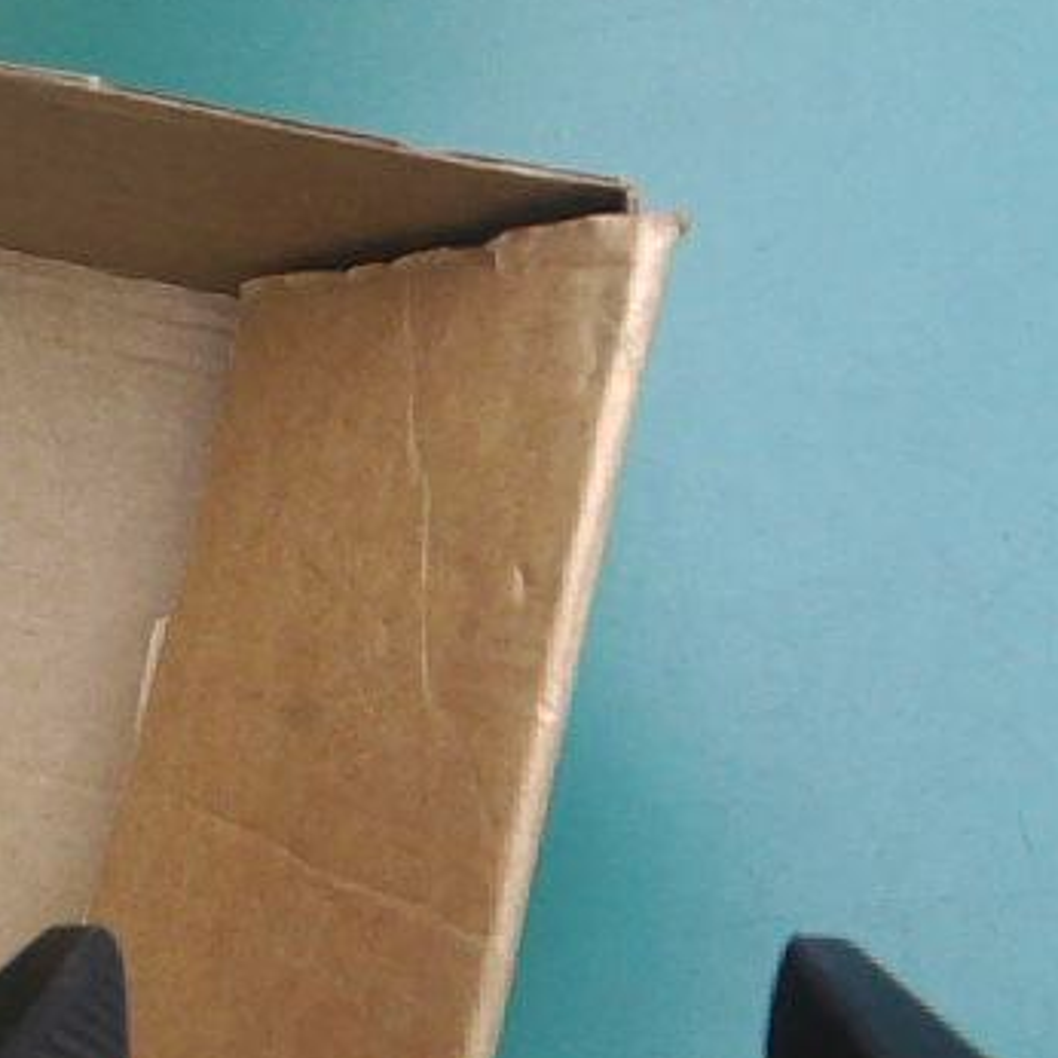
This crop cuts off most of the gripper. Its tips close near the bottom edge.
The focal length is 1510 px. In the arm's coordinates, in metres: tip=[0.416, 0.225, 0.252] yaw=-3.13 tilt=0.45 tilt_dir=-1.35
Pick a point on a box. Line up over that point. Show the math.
Box: pixel (7, 484)
Where the gripper would land: (477, 972)
Offset right in the image ~ -0.091 m
Offset up in the image ~ 0.071 m
Image right, in the arm's axes = (cos(yaw), sin(yaw)) = (cos(-3.13), sin(-3.13)) = (-1.000, -0.012)
Image up, in the arm's axes = (-sin(yaw), cos(yaw)) = (0.012, -1.000)
Move = offset right * image right + offset up * image up = -0.091 * (-1.000, -0.012) + 0.071 * (0.012, -1.000) = (0.092, -0.070) m
Goal = tip + move = (0.416, 0.225) + (0.092, -0.070) = (0.508, 0.155) m
Distance to move = sqrt(0.092**2 + (-0.070)**2) = 0.116 m
Lined up to begin with (within 0.02 m)? 0.116 >= 0.02, so no
